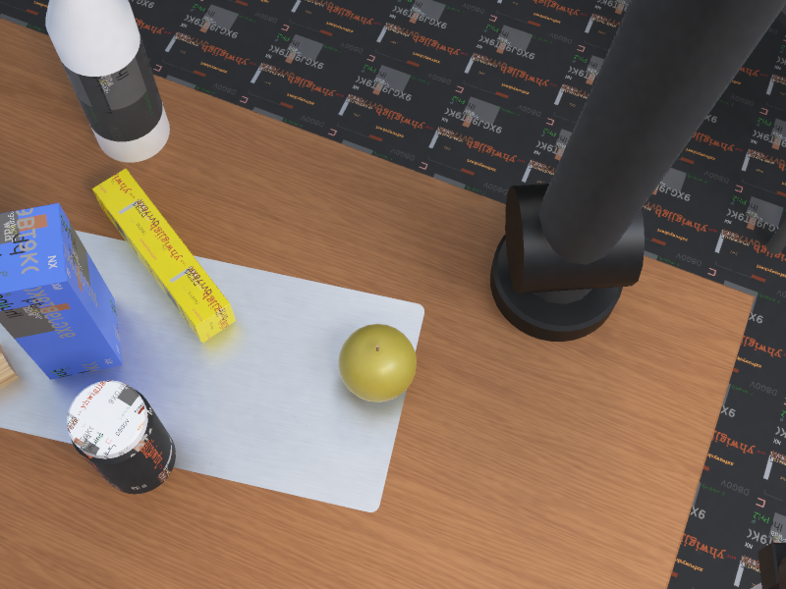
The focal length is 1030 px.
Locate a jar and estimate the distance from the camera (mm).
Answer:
(121, 437), 819 mm

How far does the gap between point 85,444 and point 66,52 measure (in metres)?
0.35

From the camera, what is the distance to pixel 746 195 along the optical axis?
189.5 cm

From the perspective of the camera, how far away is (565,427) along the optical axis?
0.97 m

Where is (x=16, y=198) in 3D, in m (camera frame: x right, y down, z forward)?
(-0.384, -0.098, 1.054)

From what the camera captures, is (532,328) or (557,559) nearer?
(557,559)

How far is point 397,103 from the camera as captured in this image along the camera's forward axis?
1964 millimetres

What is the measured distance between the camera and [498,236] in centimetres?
104.6

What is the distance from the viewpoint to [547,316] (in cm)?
97.3

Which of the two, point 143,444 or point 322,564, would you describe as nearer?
point 143,444

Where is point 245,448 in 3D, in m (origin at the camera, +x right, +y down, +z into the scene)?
(-0.136, 0.142, 0.952)

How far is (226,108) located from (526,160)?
3.024ft

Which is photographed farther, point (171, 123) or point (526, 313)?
point (171, 123)

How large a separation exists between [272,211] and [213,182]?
71 mm

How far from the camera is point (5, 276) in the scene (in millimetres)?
804

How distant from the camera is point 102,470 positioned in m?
0.85

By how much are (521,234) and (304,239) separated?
25.1 centimetres

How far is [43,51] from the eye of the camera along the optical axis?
3.699 ft
